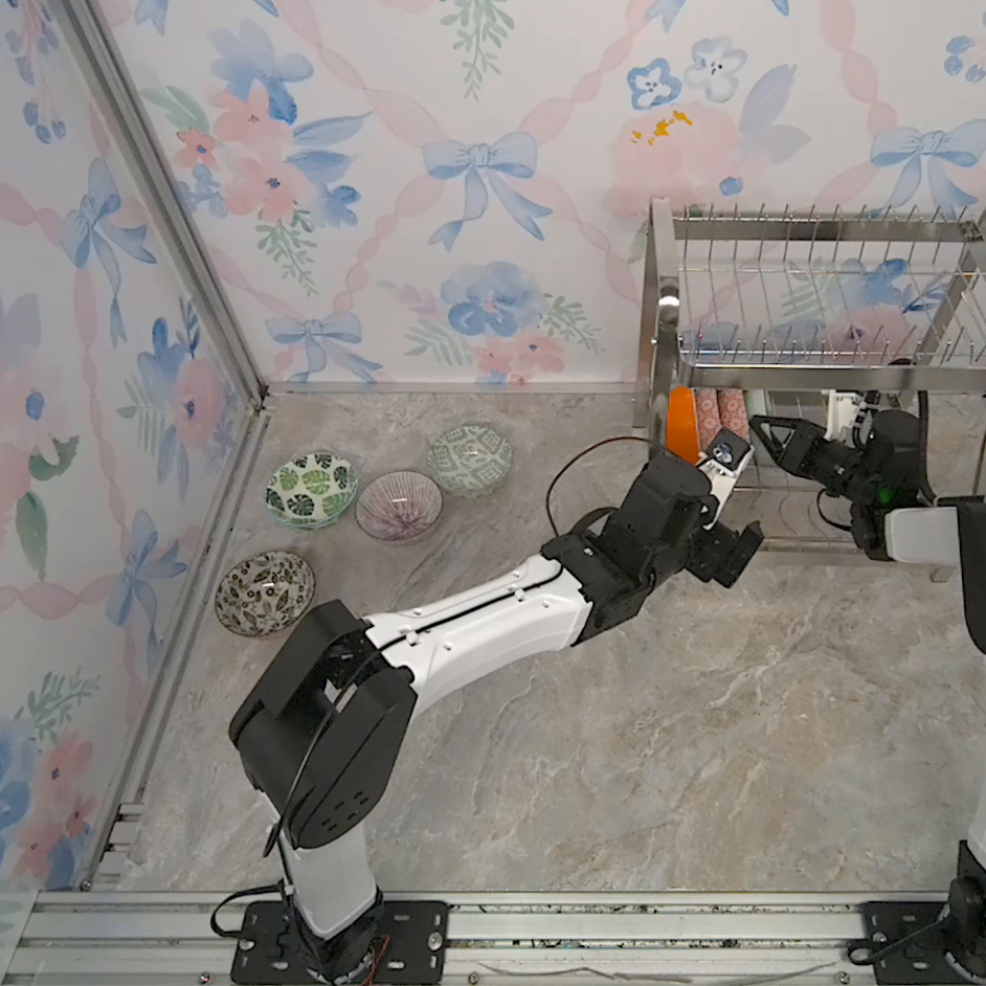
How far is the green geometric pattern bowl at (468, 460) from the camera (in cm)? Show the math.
Edge pixels: (439, 432), (496, 489)
Real size: about 11.4 cm
Apparent size = sqrt((496 - 439)^2 + (489 - 432)^2) = 81 px
Focal length: about 780 px
Distance = focal length * real size / apparent size = 780 * 11.4 / 81 = 109.8 cm
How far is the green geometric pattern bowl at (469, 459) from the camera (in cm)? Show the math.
Edge pixels: (442, 486), (496, 432)
Real size: about 10.8 cm
Apparent size = sqrt((496 - 442)^2 + (486 - 432)^2) = 76 px
Distance = focal length * real size / apparent size = 780 * 10.8 / 76 = 110.8 cm
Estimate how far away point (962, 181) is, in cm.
100.6
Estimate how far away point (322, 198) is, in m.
1.015
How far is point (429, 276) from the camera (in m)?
1.112
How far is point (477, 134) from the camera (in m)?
0.956
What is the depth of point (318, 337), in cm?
119.5
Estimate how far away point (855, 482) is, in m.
0.924
